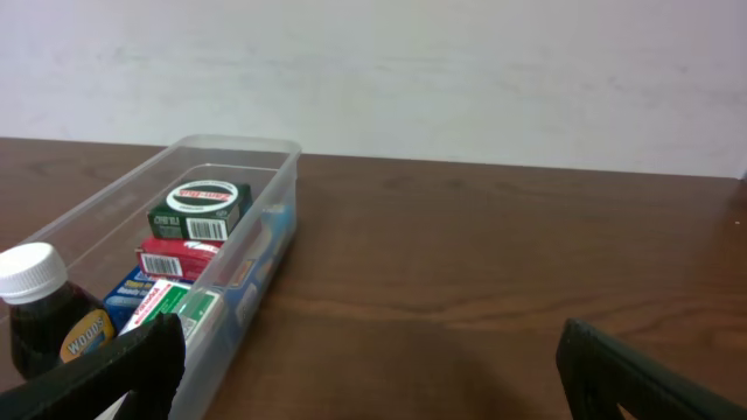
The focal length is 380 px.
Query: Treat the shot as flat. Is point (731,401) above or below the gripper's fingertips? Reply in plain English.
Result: Point (731,401) appears below the gripper's fingertips in the shot.
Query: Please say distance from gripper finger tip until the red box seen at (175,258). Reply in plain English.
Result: Distance from the fingertips to the red box seen at (175,258): 24.7 cm.
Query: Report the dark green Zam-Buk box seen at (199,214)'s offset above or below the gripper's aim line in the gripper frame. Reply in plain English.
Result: In the gripper frame, the vertical correction needed to align with the dark green Zam-Buk box seen at (199,214) is 5.2 cm down.
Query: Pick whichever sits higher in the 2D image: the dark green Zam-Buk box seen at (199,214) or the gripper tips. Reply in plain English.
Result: In the 2D image, the dark green Zam-Buk box seen at (199,214) appears higher than the gripper tips.
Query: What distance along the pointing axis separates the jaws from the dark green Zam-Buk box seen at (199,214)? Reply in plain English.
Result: The forward distance from the fingertips along the tool axis to the dark green Zam-Buk box seen at (199,214) is 18.6 cm.
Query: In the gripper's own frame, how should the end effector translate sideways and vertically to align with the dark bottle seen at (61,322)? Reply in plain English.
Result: The alignment correction needed for the dark bottle seen at (61,322) in gripper coordinates is 17.2 cm left and 7.3 cm down.
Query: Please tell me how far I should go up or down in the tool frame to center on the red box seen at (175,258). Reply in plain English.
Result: The up/down move of the end effector in its own frame that lines it up with the red box seen at (175,258) is 8.5 cm down.
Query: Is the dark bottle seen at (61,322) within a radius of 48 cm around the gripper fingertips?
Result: yes
